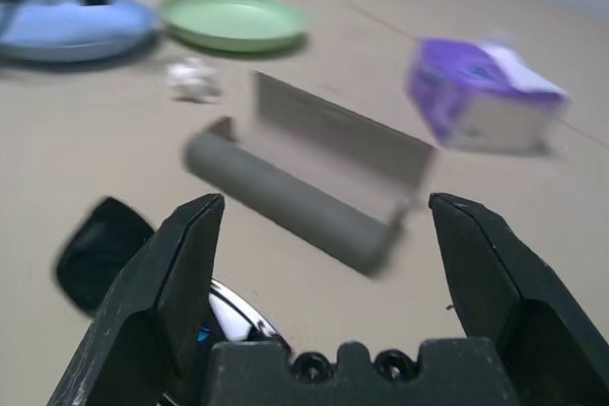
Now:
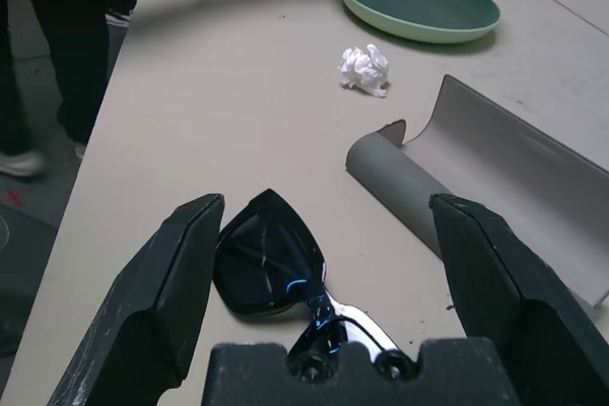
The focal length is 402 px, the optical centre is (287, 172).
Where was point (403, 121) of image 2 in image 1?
[226, 117]
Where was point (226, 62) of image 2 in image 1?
[53, 93]
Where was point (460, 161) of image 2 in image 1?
[280, 142]
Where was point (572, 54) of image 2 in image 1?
[365, 48]
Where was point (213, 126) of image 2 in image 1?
[46, 152]
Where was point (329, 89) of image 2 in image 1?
[160, 103]
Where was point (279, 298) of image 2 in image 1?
hidden
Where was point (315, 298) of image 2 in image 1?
hidden
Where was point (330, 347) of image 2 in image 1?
hidden
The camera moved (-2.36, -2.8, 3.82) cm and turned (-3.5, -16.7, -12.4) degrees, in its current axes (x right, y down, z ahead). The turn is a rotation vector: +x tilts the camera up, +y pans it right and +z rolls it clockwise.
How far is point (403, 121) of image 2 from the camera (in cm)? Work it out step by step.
In image 1: (226, 117)
Lens distortion: small
With the camera's turn undone = (226, 117) rotated by (3.5, 16.7, 12.4) degrees = (359, 92)
Disparity in x = 359 - 403 = -44 px
Pixels from centre = 359 - 287 = 72 px
Depth = (focal length * move right - pixels from centre * move ahead) / disparity = (402 * (-2.36) - 72 * 3.82) / (-44) = (-948.72 - 275.04) / (-44) = -1223.76 / (-44) = 27.8 cm
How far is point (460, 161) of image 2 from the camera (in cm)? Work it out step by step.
In image 1: (280, 142)
Lens distortion: small
With the camera's turn undone = (280, 142) rotated by (3.5, 16.7, 12.4) degrees = (409, 128)
Disparity in x = 409 - 460 = -51 px
Pixels from centre = 409 - 287 = 122 px
Depth = (focal length * move right - pixels from centre * move ahead) / disparity = (402 * (-2.36) - 122 * 3.82) / (-51) = (-948.72 - 466.04) / (-51) = -1414.76 / (-51) = 27.7 cm
